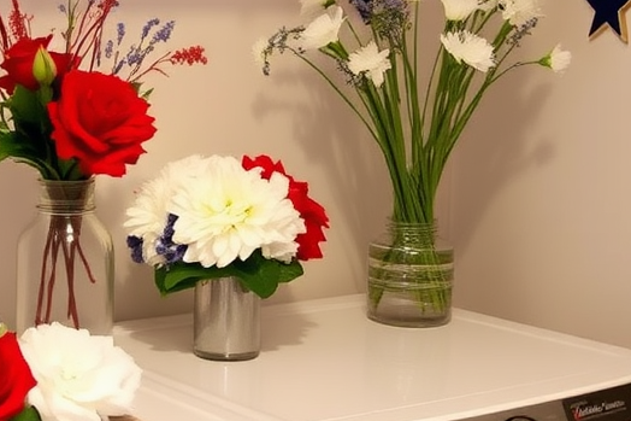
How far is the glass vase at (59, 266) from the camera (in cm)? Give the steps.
Edge pixels: (74, 180), (74, 328)
Physical size: about 17.1 cm
Size in the image = 328 - 180 = 148 px
Focal length: about 1550 px
Depth = focal length * physical size / size in the image = 1550 * 17.1 / 148 = 179.1 cm
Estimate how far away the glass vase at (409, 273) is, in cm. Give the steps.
Edge pixels: (409, 224), (409, 326)
Physical size: about 13.9 cm
Size in the image = 326 - 224 = 102 px
Depth = focal length * physical size / size in the image = 1550 * 13.9 / 102 = 211.2 cm
